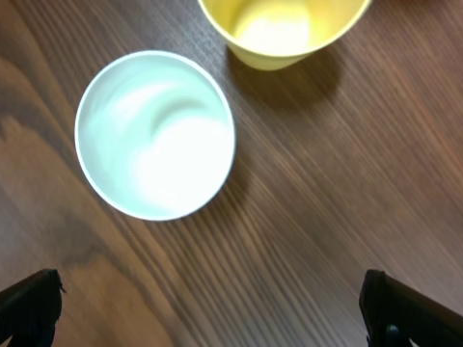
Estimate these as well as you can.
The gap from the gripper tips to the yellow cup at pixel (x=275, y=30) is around 7.2 inches.
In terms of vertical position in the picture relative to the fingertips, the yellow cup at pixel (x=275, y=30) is further up.
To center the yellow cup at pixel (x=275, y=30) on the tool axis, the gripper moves 1.7 inches right and 2.6 inches up.
